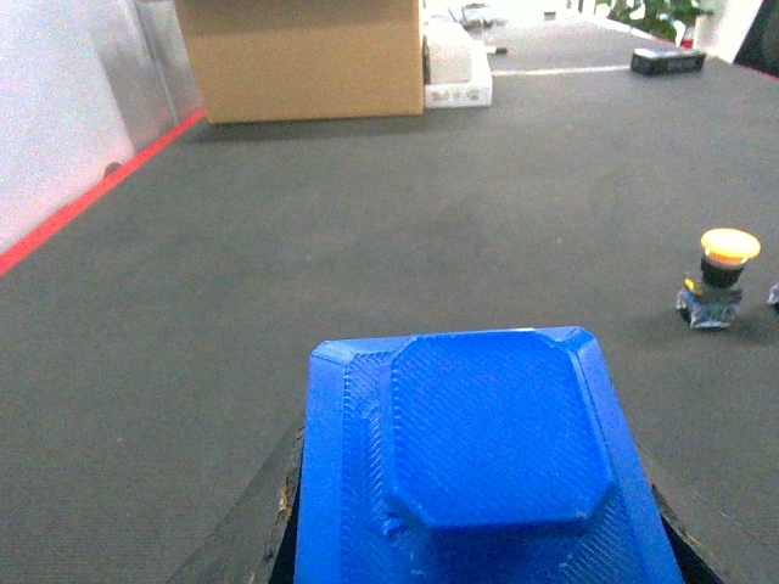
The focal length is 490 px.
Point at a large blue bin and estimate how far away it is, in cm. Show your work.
Location: (471, 456)
Opposite edges: (303, 455), (637, 455)
Size in the image = 637 - 303 = 334 px
Physical size: about 4.6 cm
Distance = focal length * physical size / size in the image = 490 * 4.6 / 334 = 6.7 cm
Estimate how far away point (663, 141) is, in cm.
81.0
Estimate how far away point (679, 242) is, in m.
0.539
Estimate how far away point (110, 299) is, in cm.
52.6
